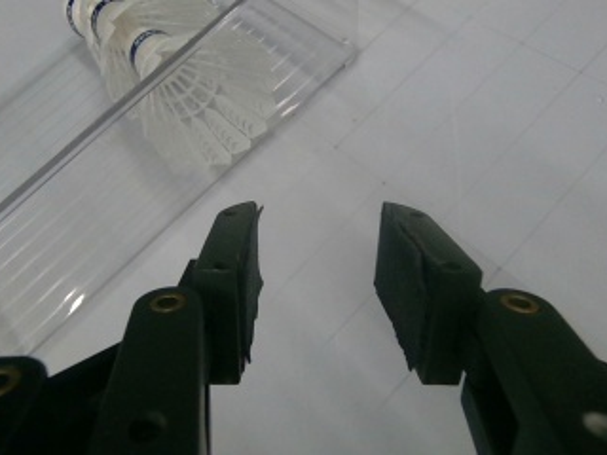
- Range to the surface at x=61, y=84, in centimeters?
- 24.3 centimetres
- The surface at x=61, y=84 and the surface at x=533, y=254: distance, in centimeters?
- 26.9 centimetres
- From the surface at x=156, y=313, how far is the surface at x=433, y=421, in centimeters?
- 12.6 centimetres
